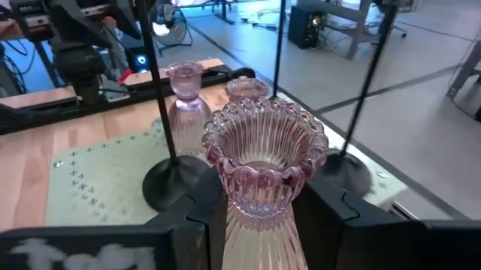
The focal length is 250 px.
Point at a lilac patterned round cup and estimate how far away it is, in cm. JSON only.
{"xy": [266, 142], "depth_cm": 10.1}
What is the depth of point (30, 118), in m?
0.528
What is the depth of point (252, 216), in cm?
9.3
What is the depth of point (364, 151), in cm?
172.4
